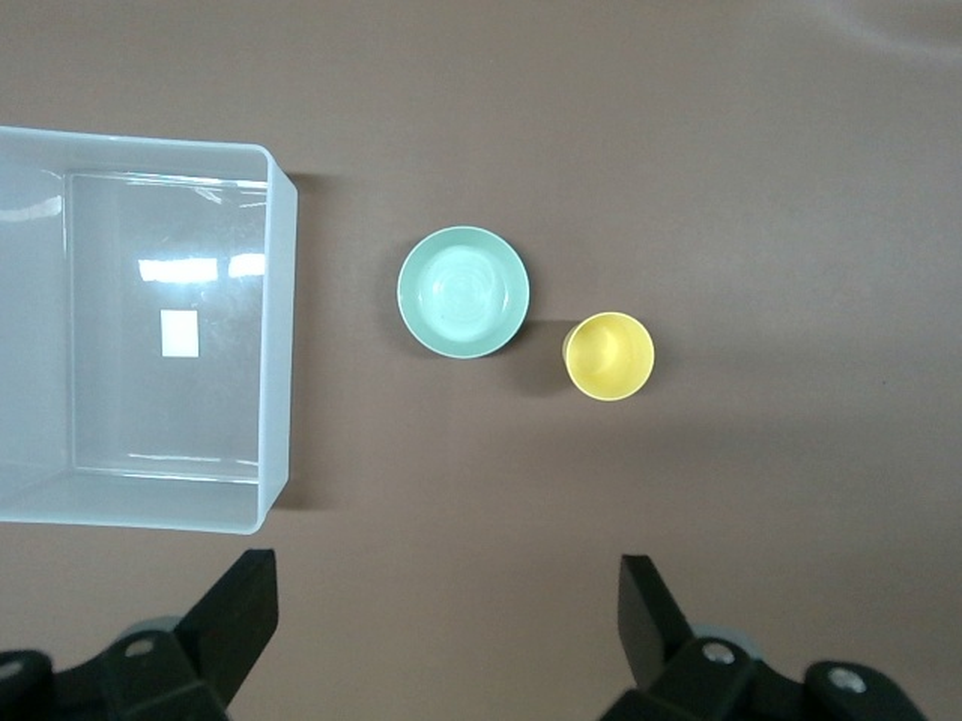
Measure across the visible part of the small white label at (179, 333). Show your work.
Actual size ~ 4.6 cm
Endpoints: (179, 310), (179, 356)
Apparent size = 356 - 310 = 46 px
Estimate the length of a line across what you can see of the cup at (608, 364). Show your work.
Actual size ~ 8.2 cm
Endpoints: (608, 313), (608, 400)
Apparent size = 400 - 313 = 87 px
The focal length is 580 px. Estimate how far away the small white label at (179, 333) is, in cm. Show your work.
Distance from the camera = focal length * actual size / apparent size = 580 * 4.6 / 46 = 58.0 cm
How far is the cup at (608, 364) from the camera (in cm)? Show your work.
Distance from the camera = focal length * actual size / apparent size = 580 * 8.2 / 87 = 54.7 cm
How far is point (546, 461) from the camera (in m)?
0.591
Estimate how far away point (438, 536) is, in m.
0.594
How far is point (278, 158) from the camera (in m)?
0.555
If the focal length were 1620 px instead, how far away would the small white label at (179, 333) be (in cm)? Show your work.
Distance from the camera = focal length * actual size / apparent size = 1620 * 4.6 / 46 = 162.0 cm
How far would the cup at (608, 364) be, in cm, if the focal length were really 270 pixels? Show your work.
Distance from the camera = focal length * actual size / apparent size = 270 * 8.2 / 87 = 25.4 cm
